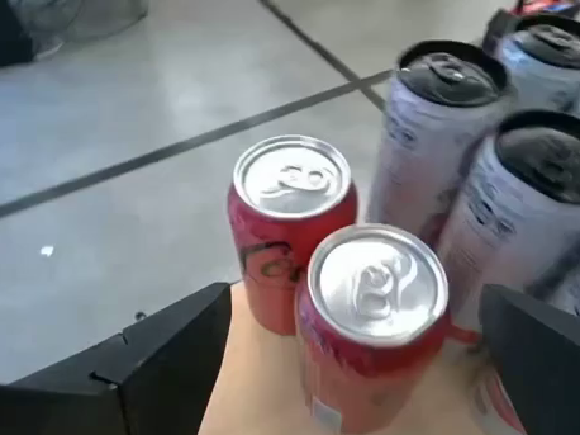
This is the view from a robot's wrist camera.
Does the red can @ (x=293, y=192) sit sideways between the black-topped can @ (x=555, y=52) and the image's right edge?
No.

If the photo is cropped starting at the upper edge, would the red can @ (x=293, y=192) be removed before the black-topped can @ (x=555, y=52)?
No.

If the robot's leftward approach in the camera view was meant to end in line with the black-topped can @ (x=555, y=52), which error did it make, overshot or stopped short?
Overshot.

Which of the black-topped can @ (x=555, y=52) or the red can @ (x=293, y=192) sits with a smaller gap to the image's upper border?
The black-topped can.

